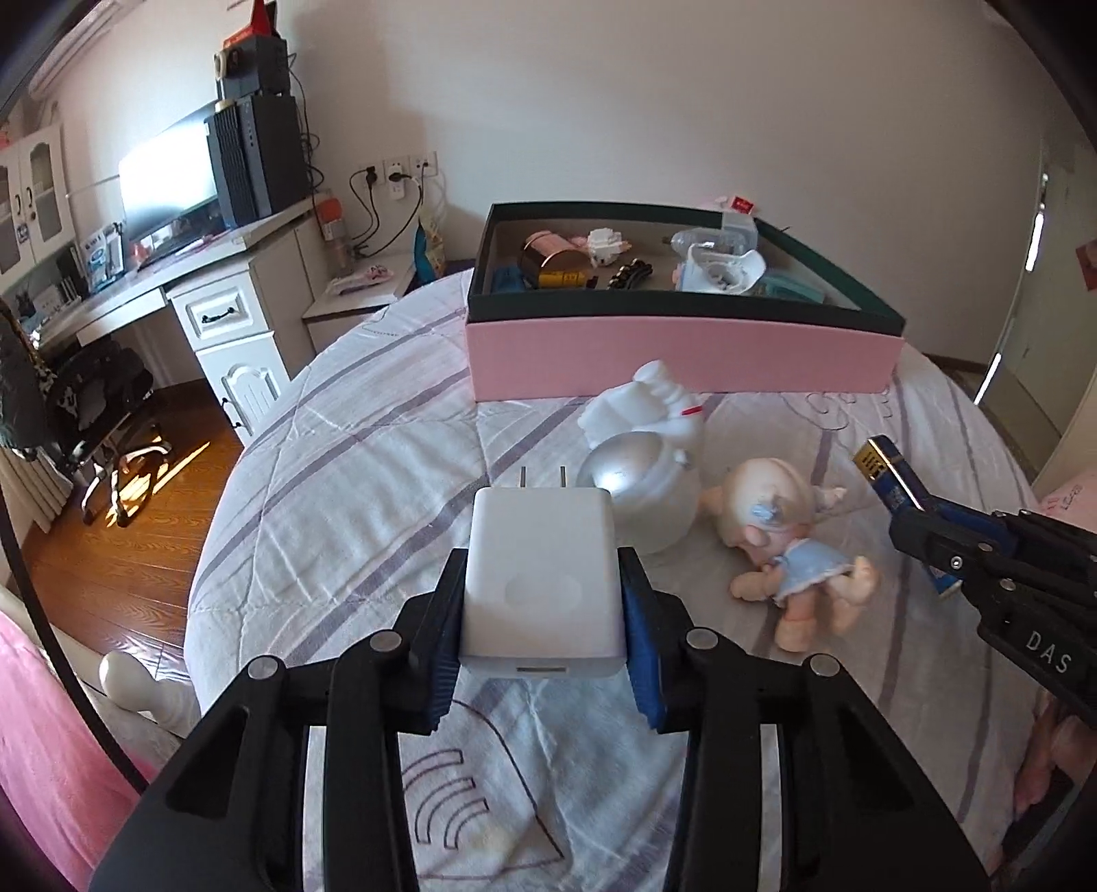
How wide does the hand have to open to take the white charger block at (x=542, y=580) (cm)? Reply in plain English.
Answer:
The real width of the white charger block at (x=542, y=580) is roughly 3.7cm.
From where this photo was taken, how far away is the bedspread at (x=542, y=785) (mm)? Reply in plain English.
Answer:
The bedspread at (x=542, y=785) appears at a camera distance of 91mm.
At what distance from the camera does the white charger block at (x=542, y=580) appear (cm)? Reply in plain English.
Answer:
Along the camera's viewing axis, the white charger block at (x=542, y=580) is 9.8cm out.
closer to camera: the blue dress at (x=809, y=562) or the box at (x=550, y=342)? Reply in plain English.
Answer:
Weighing the blue dress at (x=809, y=562) against the box at (x=550, y=342) for camera distance, the nearer is the blue dress.
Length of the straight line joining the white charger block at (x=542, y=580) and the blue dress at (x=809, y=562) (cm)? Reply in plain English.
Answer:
Going straight from the white charger block at (x=542, y=580) to the blue dress at (x=809, y=562) covers 9.3cm.
